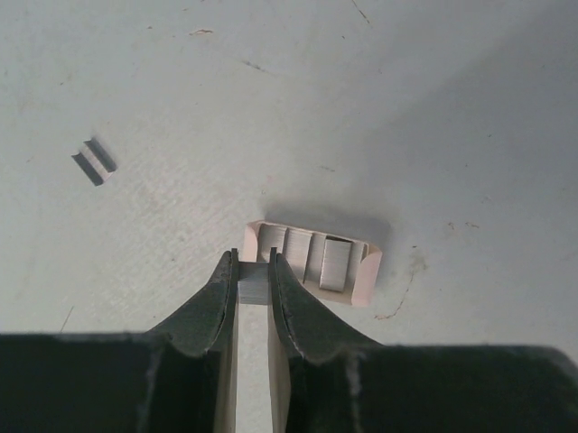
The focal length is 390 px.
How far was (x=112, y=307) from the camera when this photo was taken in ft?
0.77

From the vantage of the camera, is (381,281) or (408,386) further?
(381,281)

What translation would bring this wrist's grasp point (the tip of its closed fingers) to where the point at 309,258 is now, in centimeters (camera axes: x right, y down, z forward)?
(2.3, 0.5, 5.3)

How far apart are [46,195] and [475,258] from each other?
238mm

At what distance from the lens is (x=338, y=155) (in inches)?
7.33

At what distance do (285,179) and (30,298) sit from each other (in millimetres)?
195

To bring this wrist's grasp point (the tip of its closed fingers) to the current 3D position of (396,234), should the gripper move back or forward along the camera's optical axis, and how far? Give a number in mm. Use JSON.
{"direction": "forward", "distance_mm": 42}

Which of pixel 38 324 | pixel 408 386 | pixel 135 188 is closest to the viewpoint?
pixel 408 386

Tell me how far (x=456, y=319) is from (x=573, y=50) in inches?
4.90

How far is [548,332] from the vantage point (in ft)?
0.62

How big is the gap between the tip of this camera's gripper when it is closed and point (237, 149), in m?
0.07

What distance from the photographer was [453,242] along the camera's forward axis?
187 millimetres

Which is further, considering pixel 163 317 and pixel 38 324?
pixel 38 324

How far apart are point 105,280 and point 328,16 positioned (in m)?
0.19

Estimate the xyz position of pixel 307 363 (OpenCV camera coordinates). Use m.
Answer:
(0.002, 0.017, 0.045)

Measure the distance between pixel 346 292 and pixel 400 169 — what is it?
0.07 meters

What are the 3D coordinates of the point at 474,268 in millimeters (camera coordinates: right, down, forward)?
(86, 24, 188)

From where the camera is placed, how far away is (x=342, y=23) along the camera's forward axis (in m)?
0.17

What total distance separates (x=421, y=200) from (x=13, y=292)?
263 mm

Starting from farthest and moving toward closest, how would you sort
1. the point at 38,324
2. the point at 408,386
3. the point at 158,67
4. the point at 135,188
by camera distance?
the point at 38,324 > the point at 135,188 > the point at 158,67 > the point at 408,386

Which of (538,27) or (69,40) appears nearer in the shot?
(538,27)

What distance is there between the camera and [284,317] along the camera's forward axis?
86mm

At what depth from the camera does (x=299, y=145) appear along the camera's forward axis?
0.19 m

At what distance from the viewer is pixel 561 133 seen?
0.17m

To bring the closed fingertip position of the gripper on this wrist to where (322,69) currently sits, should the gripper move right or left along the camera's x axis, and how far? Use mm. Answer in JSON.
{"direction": "right", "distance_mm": 28}

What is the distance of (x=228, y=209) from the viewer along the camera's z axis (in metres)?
0.20

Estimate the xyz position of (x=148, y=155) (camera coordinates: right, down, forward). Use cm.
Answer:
(-7.6, -3.3, 20.5)
